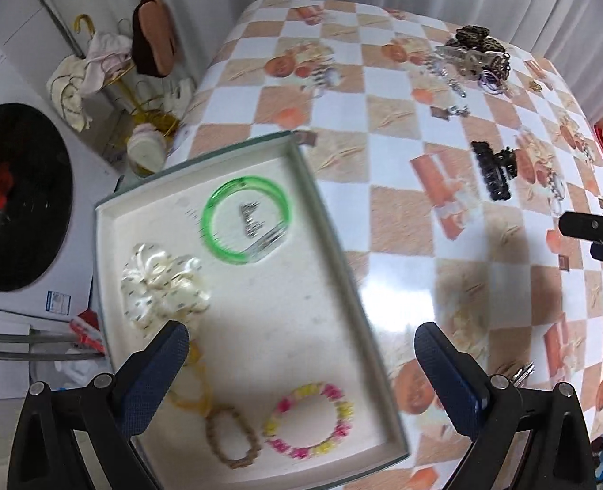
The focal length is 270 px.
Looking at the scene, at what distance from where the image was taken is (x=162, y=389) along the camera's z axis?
7.9cm

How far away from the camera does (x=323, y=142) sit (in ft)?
0.881

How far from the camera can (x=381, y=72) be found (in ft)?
1.002

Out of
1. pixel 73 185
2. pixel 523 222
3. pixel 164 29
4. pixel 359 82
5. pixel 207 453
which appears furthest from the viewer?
pixel 73 185

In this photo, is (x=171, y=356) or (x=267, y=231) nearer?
(x=171, y=356)

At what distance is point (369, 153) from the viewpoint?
0.866 ft

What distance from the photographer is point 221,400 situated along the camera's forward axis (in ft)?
0.631

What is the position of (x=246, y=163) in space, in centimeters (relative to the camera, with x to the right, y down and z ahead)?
(-5.3, -7.9, 25.1)

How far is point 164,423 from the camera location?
0.606ft

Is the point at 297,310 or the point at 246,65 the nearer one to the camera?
the point at 297,310

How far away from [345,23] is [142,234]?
45.4 centimetres

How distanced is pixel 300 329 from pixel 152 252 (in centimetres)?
13.7

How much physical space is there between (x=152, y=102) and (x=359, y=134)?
1006 millimetres

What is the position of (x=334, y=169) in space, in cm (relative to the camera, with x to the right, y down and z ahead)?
(3.2, -7.4, 25.9)

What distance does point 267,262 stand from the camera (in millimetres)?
227

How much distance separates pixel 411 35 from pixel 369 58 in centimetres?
14.1

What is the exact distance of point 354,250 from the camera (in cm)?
23.5
